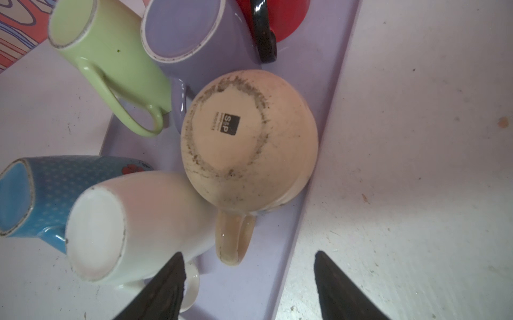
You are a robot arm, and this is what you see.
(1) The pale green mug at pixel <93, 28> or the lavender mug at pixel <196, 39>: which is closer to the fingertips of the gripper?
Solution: the lavender mug
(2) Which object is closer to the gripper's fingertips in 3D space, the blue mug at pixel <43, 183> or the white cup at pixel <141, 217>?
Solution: the white cup
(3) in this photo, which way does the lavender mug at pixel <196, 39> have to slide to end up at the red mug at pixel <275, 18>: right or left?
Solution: right
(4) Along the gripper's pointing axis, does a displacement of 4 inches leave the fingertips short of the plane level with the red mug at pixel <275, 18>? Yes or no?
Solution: yes
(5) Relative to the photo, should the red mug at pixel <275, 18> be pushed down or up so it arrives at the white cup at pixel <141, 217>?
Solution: down
